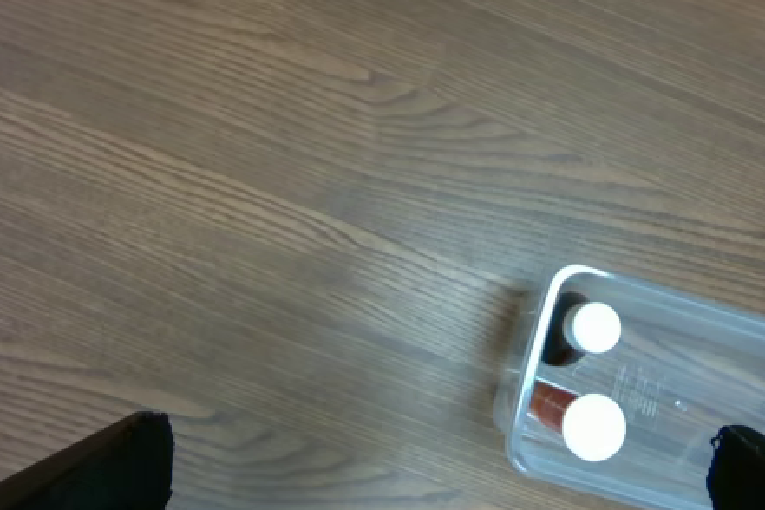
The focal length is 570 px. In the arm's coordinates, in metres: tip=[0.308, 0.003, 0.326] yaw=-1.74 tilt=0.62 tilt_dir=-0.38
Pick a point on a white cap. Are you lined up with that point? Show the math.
White cap: pixel (594, 424)
Going straight down, the gripper lands at: (368, 357)
Gap right in the image: about 0.113 m
Gap up in the image: about -0.028 m
Image right, in the arm's axes = (cos(yaw), sin(yaw)) = (cos(-1.74), sin(-1.74)) = (-0.168, -0.986)
Image up, in the arm's axes = (-sin(yaw), cos(yaw)) = (0.986, -0.168)
Move = gap right * image right + gap up * image up = 0.113 * (-0.168, -0.986) + (-0.028) * (0.986, -0.168) = (-0.047, -0.107) m
Goal = tip + move = (0.308, 0.003) + (-0.047, -0.107) = (0.261, -0.104) m
Distance to move = sqrt((-0.047)^2 + (-0.107)^2) = 0.117 m
Lined up (within 0.02 m)? 0.117 >= 0.02, so no
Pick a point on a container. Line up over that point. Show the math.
Container: pixel (708, 366)
Going straight down, the gripper lands at: (368, 357)
Gap right in the image: about 0.273 m
Gap up in the image: about -0.006 m
Image right, in the arm's axes = (cos(yaw), sin(yaw)) = (cos(-1.74), sin(-1.74)) = (-0.168, -0.986)
Image up, in the arm's axes = (-sin(yaw), cos(yaw)) = (0.986, -0.168)
Move = gap right * image right + gap up * image up = 0.273 * (-0.168, -0.986) + (-0.006) * (0.986, -0.168) = (-0.052, -0.268) m
Goal = tip + move = (0.308, 0.003) + (-0.052, -0.268) = (0.256, -0.265) m
Distance to move = sqrt((-0.052)^2 + (-0.268)^2) = 0.273 m
Lined up to begin with (within 0.02 m)? 0.273 >= 0.02, so no
